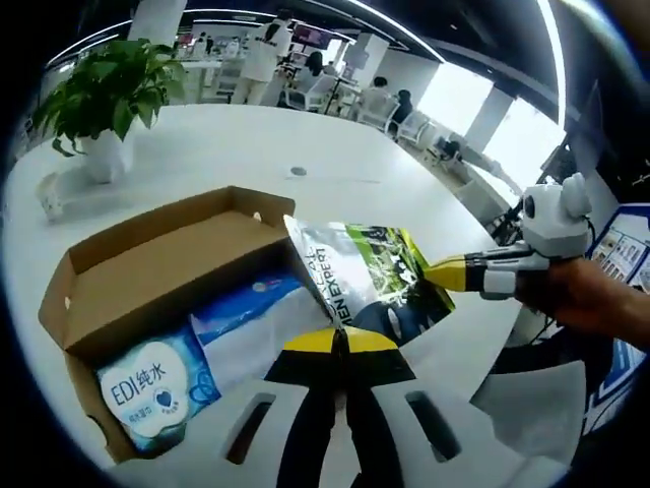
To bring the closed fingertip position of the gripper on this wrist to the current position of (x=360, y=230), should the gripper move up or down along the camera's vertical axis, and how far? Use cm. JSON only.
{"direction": "up", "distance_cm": 5.6}

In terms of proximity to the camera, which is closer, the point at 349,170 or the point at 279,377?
the point at 279,377

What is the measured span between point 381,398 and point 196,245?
0.783 ft

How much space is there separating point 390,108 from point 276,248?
3355mm

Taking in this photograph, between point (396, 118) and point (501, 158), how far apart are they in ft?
9.460

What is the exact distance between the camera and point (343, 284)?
13.9 cm

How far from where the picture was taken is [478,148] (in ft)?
13.089

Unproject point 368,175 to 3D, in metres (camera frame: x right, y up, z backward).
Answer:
(0.102, 0.183, -0.626)

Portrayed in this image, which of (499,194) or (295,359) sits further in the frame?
(499,194)

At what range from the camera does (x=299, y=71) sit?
243.9 cm

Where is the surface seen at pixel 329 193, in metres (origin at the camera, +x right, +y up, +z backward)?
(-0.010, 0.096, -0.479)

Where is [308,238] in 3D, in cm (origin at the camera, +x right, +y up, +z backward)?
(-1.7, -0.1, -14.5)

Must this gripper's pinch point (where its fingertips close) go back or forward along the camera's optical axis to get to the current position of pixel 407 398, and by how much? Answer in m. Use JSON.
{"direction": "back", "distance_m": 0.069}

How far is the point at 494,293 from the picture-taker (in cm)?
15.2

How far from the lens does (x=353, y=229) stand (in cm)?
18.2

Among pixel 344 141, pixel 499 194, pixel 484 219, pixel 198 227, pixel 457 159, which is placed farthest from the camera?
pixel 457 159

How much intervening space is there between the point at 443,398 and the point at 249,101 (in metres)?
2.999

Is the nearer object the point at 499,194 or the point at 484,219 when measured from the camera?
the point at 499,194

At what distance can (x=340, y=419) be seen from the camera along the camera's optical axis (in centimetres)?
18.0

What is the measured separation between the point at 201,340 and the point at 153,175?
383 millimetres

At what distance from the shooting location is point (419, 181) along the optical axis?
0.772 metres

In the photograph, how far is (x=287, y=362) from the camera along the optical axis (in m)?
0.077

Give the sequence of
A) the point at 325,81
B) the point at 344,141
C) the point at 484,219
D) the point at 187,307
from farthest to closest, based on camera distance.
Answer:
the point at 325,81 → the point at 484,219 → the point at 344,141 → the point at 187,307

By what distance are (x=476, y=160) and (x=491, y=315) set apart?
4953mm

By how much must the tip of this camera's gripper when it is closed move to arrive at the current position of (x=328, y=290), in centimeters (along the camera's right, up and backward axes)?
(-0.1, 1.7, -0.6)

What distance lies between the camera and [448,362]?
27.7 cm

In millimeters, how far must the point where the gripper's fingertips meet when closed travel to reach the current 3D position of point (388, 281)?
68
